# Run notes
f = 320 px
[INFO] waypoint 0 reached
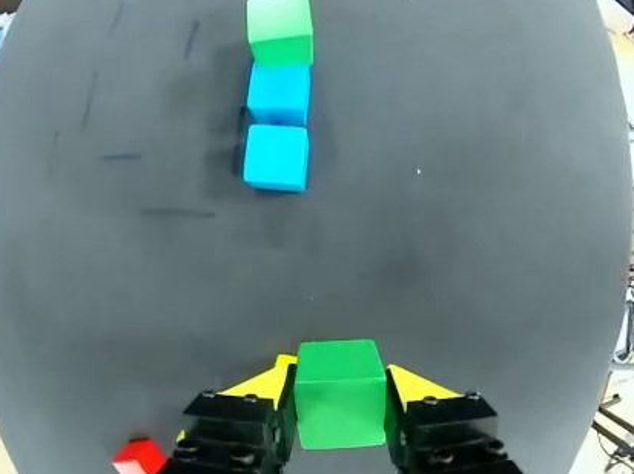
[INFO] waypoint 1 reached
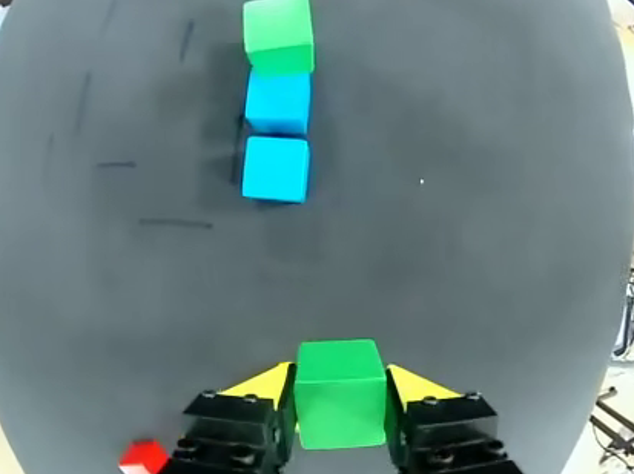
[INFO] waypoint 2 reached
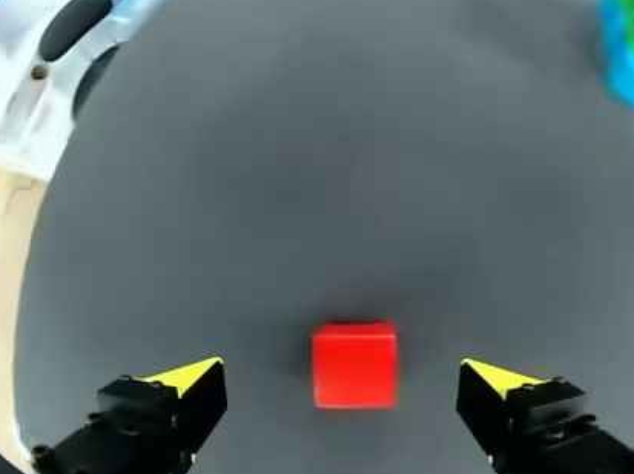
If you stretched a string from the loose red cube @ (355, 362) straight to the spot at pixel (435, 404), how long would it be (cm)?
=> 5.6
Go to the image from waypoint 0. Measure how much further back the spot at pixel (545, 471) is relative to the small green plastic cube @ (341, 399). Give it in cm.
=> 9.6
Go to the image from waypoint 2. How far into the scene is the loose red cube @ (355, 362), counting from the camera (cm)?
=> 11.2
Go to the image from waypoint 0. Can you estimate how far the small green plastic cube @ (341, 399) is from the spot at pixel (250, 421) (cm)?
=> 3.6
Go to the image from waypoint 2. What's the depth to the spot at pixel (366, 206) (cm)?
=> 15.0
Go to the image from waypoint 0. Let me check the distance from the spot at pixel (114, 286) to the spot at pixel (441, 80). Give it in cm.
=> 26.0
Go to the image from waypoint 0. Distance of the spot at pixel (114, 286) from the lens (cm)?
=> 18.9
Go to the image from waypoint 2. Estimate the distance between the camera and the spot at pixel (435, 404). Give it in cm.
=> 13.1
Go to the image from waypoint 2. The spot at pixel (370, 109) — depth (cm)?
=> 15.6
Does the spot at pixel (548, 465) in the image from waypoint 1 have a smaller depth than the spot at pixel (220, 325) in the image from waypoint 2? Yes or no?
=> no
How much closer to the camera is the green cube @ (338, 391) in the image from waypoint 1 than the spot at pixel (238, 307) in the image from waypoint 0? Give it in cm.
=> 9.4
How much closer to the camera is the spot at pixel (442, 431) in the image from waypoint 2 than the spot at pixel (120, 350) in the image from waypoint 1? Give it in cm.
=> 6.4
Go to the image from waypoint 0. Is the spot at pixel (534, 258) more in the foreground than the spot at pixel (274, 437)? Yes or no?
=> no
